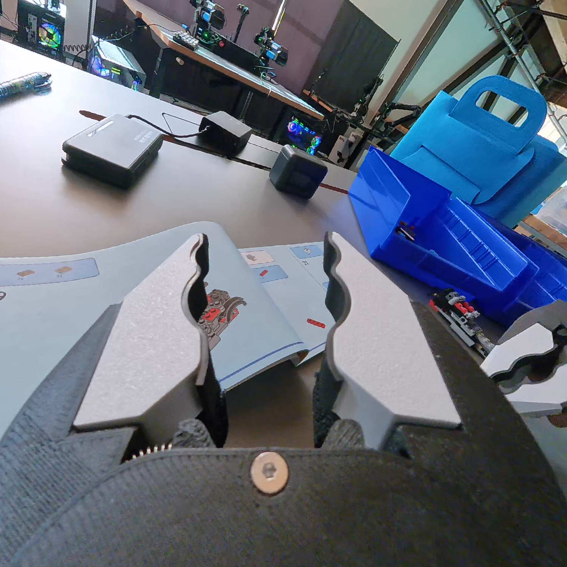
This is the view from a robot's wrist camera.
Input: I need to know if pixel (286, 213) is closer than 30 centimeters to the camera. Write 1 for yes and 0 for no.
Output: 0
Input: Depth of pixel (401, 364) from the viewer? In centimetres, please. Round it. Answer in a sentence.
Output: From the viewpoint of this photo, pixel (401, 364) is 8 centimeters away.
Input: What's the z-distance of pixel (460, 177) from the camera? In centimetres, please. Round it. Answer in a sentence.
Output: The camera is separated from pixel (460, 177) by 71 centimeters.
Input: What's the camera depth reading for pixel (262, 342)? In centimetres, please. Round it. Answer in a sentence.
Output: Pixel (262, 342) appears at a camera distance of 19 centimeters.
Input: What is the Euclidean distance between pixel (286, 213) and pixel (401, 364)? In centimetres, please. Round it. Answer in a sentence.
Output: The segment joining pixel (286, 213) and pixel (401, 364) has a length of 37 centimeters.
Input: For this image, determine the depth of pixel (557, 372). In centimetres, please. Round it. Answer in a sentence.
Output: From the lens, pixel (557, 372) is about 27 centimeters away.
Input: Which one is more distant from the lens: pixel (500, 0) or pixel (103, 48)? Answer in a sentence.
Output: In this photo, of pixel (500, 0) and pixel (103, 48), the more distant one is pixel (500, 0).
